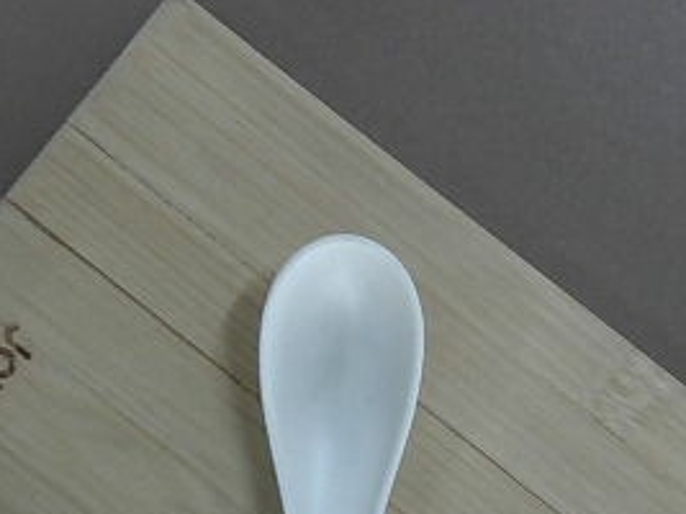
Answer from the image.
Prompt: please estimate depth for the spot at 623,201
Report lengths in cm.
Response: About 30 cm

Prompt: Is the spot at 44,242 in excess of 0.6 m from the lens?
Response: No

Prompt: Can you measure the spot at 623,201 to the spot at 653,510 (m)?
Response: About 0.07 m

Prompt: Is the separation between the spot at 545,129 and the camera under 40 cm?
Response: Yes

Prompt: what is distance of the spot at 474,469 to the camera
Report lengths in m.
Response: About 0.28 m

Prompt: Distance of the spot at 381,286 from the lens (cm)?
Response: About 26 cm

